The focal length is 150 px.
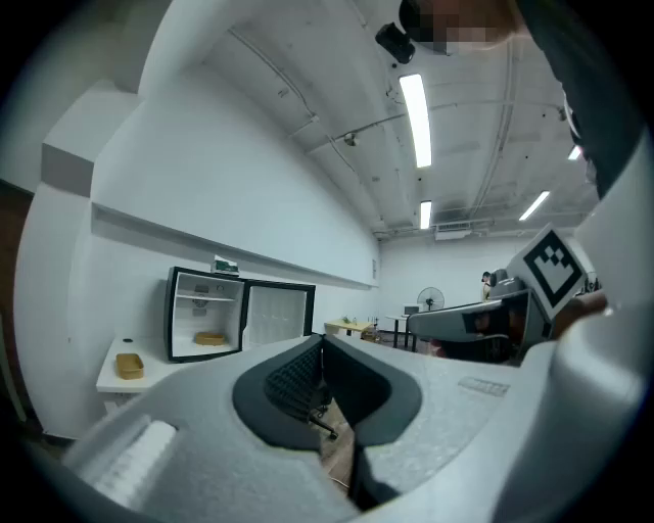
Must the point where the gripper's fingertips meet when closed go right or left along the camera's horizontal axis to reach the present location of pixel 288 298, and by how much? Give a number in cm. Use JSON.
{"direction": "left", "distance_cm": 20.8}

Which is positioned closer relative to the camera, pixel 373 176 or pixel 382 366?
pixel 382 366

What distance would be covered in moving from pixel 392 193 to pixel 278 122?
249.4 cm

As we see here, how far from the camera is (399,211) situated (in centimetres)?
352.2

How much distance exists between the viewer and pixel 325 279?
2358mm

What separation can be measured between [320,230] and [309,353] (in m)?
2.072

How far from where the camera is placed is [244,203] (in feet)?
3.763

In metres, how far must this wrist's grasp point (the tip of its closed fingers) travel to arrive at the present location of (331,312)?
2.485

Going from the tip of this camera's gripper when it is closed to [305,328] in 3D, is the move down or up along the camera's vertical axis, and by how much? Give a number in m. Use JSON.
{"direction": "down", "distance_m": 0.308}

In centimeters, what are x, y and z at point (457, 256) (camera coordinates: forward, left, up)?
(376.5, -391.4, 8.3)

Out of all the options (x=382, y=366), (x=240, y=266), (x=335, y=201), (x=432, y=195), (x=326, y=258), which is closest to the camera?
(x=382, y=366)

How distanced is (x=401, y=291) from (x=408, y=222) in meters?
2.090

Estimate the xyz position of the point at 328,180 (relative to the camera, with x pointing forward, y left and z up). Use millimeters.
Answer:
(2365, -50, 1307)

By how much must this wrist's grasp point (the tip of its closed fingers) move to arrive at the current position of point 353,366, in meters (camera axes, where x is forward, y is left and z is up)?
(-0.040, -0.006, -0.002)

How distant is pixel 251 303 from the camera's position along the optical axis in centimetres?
81.7

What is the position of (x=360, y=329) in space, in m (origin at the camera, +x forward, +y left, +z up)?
(2.098, -0.504, -1.016)

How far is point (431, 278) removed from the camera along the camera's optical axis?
404.1 centimetres

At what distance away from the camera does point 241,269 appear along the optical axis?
1.249m

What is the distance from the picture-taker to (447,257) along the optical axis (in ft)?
12.846

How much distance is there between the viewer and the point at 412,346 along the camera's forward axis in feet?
9.539

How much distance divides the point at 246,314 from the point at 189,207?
0.782 m

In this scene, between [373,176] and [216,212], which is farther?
[373,176]

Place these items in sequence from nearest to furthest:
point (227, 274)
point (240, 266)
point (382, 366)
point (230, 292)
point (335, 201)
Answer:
point (382, 366) → point (227, 274) → point (230, 292) → point (240, 266) → point (335, 201)

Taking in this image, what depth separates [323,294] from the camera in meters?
2.288

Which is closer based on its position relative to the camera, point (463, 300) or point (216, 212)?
point (216, 212)

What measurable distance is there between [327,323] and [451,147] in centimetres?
341.8

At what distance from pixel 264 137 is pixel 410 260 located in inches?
186.55
